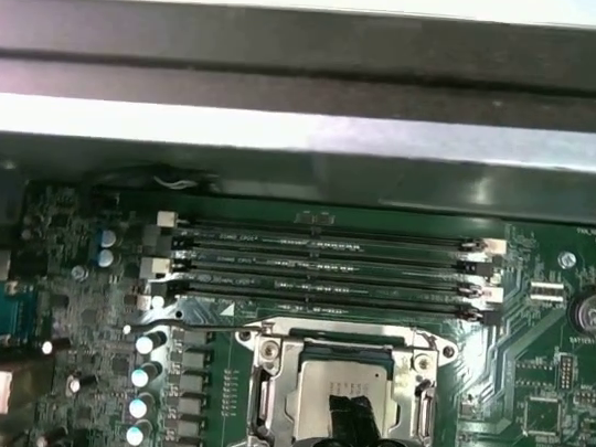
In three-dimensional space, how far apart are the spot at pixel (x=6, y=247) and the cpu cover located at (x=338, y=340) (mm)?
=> 152 mm
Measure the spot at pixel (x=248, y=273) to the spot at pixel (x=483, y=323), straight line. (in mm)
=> 106 mm
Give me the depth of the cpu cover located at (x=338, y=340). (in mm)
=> 199 mm
